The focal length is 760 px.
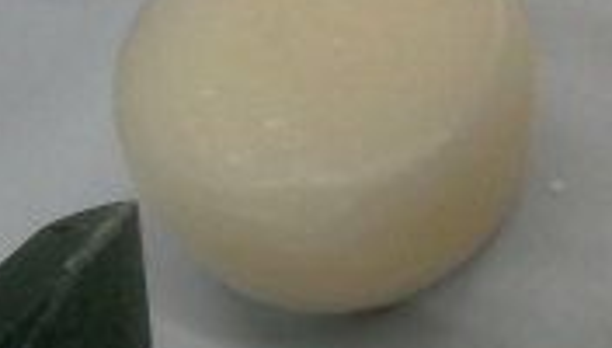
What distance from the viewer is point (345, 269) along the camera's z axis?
0.105 metres

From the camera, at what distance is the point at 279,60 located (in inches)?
4.39

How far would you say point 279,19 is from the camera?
4.53 inches

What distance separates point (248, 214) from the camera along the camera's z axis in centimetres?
10.4

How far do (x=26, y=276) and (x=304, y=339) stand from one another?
5.8 cm

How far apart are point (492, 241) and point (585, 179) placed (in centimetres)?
2.0

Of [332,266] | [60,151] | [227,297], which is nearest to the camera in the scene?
[332,266]

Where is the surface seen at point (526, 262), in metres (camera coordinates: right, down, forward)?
(0.037, 0.015, 0.122)

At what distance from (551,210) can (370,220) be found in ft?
0.134

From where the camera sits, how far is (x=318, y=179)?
0.335 feet

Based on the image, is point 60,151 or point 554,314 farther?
point 60,151

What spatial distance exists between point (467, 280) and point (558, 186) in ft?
0.076

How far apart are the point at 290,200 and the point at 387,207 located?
1.3cm

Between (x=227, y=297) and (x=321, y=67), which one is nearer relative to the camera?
(x=321, y=67)

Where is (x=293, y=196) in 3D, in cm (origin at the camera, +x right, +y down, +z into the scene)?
(-0.1, 0.3, 10.2)

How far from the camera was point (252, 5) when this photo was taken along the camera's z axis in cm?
11.8

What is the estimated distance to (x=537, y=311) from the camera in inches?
4.63

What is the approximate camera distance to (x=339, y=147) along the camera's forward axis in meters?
0.103

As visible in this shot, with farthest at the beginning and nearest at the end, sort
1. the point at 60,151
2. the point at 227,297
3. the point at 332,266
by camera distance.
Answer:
1. the point at 60,151
2. the point at 227,297
3. the point at 332,266

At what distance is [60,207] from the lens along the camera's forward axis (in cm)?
15.5

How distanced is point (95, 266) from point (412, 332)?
5.7 cm

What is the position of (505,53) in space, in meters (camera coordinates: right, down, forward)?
(0.029, -0.017, 0.108)
